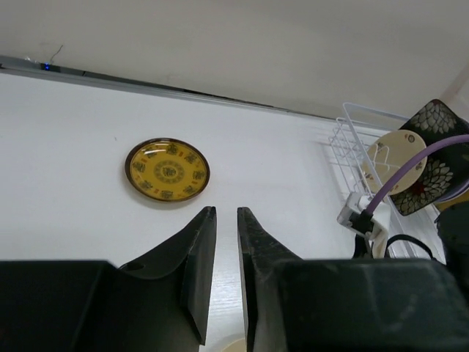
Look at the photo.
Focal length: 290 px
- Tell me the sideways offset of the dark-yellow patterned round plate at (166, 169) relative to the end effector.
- Left by 11.7 centimetres
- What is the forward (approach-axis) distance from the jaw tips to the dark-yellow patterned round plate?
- 25.5 centimetres
